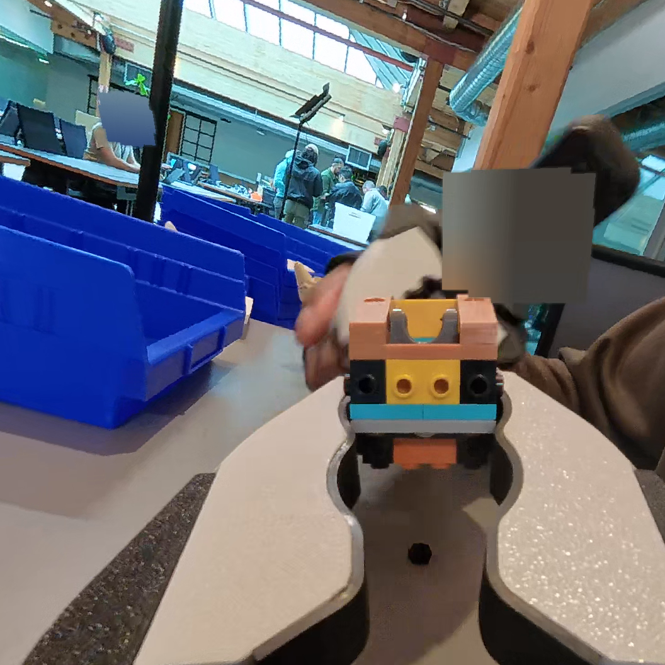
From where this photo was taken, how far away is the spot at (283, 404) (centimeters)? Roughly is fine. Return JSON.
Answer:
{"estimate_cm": 45}
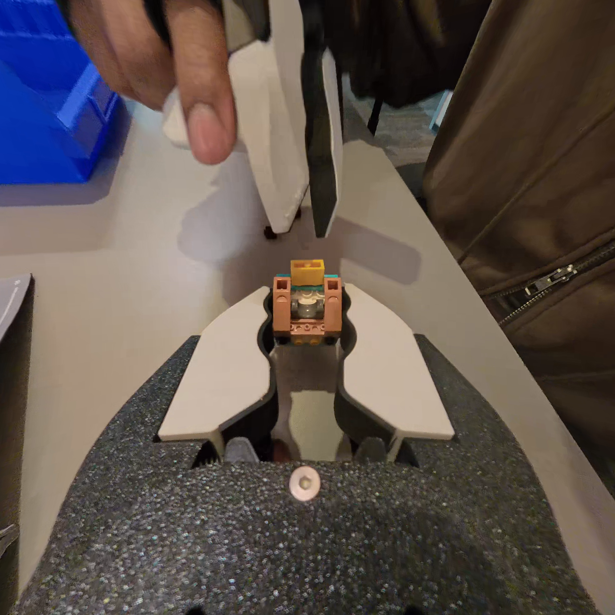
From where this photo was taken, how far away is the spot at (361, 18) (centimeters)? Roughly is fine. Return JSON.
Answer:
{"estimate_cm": 24}
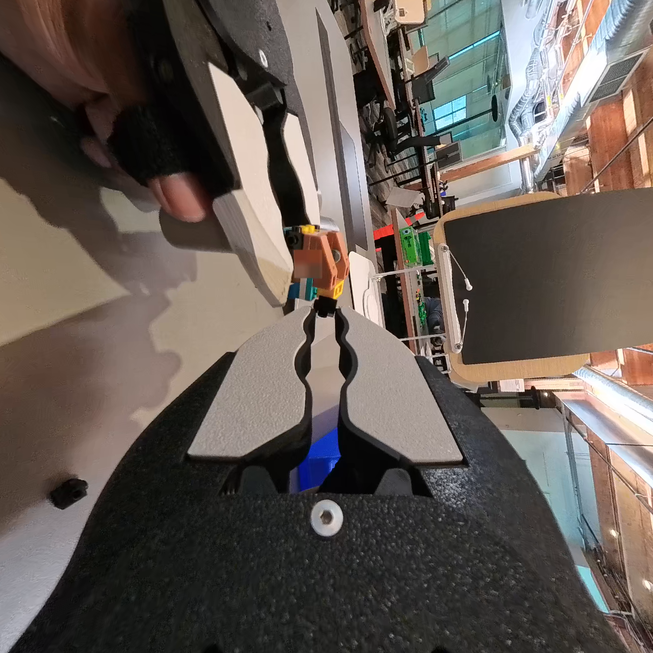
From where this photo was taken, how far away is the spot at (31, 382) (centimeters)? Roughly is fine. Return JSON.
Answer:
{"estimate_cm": 13}
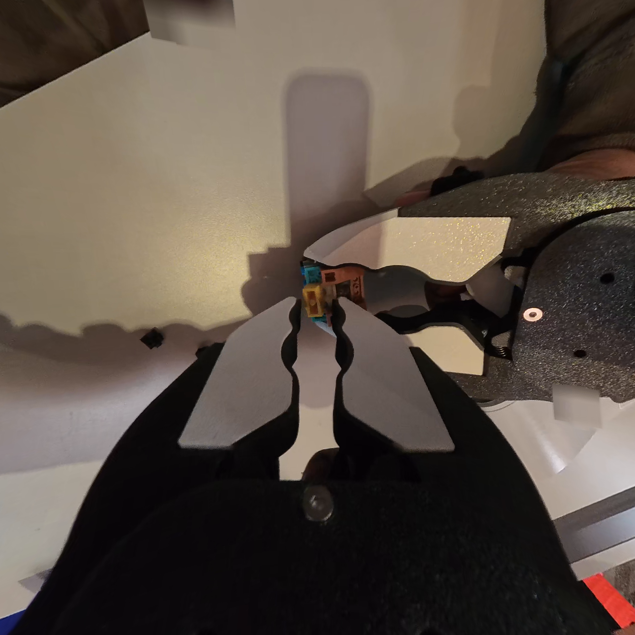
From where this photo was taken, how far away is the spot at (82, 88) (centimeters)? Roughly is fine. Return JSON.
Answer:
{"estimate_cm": 13}
